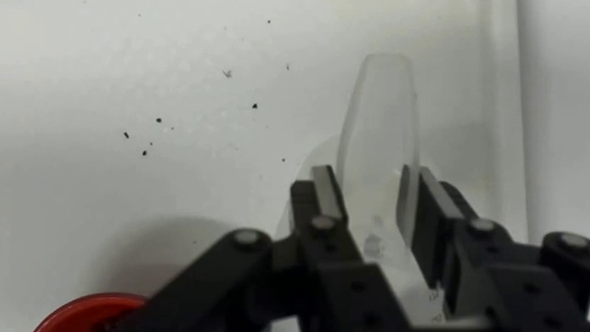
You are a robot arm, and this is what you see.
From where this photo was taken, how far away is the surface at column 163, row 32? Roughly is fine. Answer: about 33 cm
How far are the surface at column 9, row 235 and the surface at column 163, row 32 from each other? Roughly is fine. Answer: about 18 cm
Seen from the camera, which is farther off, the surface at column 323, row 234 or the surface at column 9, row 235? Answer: the surface at column 9, row 235
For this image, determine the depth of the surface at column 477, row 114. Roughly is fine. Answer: about 30 cm
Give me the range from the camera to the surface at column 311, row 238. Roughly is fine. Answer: about 12 cm
